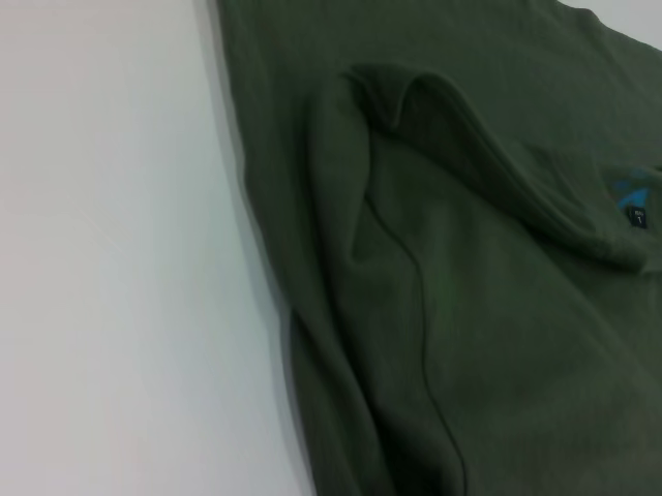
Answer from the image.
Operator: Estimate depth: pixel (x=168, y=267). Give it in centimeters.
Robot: approx. 19.4 cm
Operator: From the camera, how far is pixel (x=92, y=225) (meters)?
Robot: approx. 0.188 m
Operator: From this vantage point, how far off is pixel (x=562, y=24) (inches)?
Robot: approx. 19.3 in
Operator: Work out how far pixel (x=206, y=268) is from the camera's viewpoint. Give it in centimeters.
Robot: approx. 20.2 cm
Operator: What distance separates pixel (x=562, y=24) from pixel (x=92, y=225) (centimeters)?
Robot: approx. 42.7 cm
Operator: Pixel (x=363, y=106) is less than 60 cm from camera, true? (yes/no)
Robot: yes
